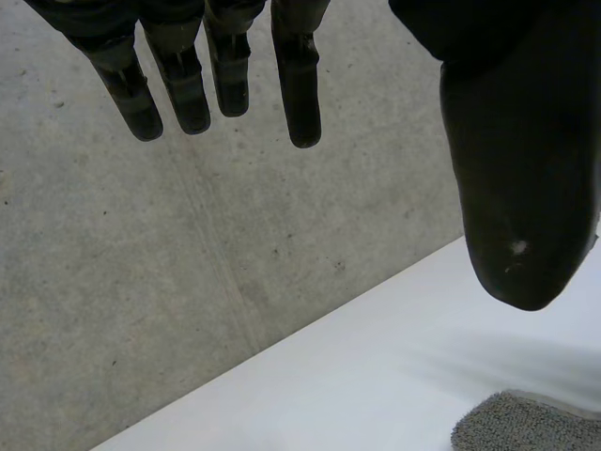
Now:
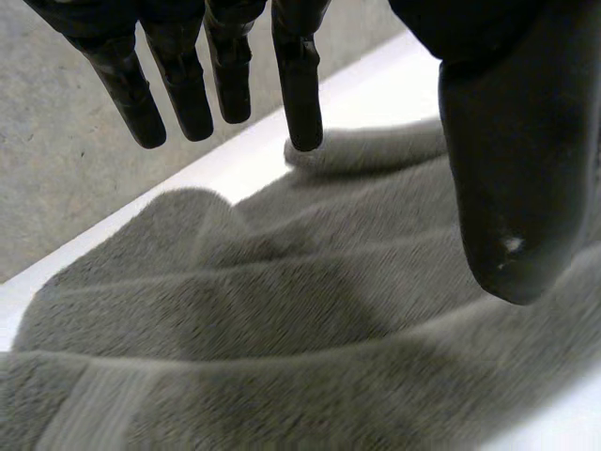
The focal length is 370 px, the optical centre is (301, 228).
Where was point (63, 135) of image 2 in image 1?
[101, 344]
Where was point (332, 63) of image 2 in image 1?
[374, 274]
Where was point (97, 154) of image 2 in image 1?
[128, 363]
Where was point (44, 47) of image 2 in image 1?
[108, 266]
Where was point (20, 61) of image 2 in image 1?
[83, 278]
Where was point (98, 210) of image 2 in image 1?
[113, 424]
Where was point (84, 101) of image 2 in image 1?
[129, 312]
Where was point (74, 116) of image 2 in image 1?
[116, 325]
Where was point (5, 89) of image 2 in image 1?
[62, 302]
